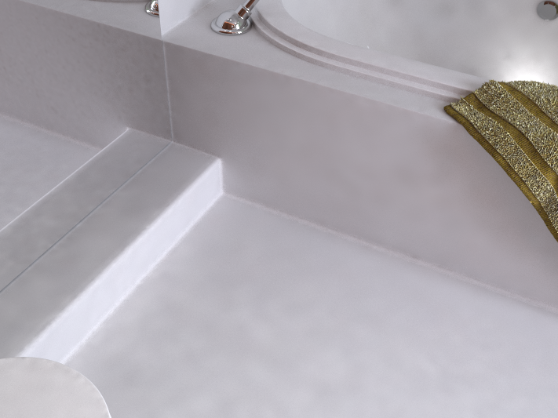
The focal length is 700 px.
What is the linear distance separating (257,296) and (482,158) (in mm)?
643

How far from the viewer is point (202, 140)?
197cm

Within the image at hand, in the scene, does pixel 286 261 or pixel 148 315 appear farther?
pixel 286 261

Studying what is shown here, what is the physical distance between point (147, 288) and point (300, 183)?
19.0 inches

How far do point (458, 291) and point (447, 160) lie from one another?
365 millimetres

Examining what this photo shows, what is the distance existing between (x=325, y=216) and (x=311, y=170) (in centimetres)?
15

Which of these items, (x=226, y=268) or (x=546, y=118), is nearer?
(x=546, y=118)

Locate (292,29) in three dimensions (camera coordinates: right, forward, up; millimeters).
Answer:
(35, 1811, 473)

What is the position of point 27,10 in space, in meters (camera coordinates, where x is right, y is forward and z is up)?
(-0.49, 1.37, 0.39)

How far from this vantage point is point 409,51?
241cm

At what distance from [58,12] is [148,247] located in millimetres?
616

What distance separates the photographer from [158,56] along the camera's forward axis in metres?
1.82

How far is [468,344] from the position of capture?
1643 millimetres

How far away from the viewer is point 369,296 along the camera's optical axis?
5.76ft

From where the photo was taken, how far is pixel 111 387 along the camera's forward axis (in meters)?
1.55

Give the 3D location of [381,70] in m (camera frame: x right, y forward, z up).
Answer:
(0.25, 1.67, 0.34)

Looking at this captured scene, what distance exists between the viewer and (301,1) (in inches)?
85.3

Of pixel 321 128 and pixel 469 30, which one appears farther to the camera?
pixel 469 30

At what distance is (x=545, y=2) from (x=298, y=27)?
0.85 m

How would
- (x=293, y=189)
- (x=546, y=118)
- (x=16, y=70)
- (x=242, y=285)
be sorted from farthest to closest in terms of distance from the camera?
(x=293, y=189), (x=242, y=285), (x=546, y=118), (x=16, y=70)

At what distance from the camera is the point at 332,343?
164 cm

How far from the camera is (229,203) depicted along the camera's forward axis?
2.02m

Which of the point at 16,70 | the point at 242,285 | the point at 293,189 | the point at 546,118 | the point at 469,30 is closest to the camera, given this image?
the point at 16,70
